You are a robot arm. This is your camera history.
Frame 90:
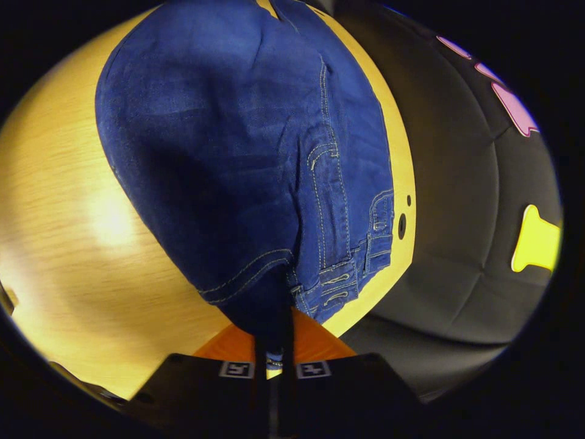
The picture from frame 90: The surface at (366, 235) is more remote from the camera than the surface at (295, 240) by 7.3 cm.
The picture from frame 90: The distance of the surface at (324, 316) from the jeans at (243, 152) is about 18.0 cm.
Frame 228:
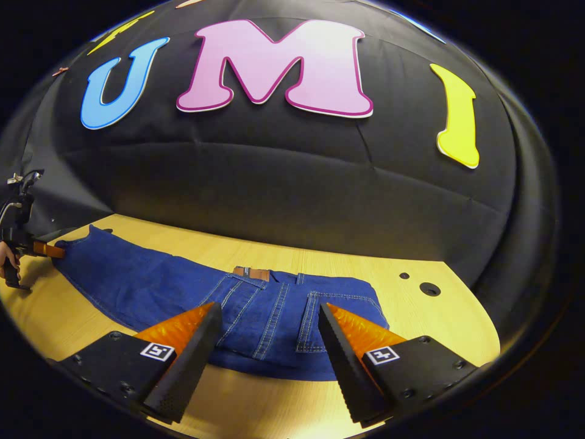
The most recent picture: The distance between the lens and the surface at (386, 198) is 36.6 cm.
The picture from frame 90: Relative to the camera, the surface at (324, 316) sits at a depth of 17.3 cm.
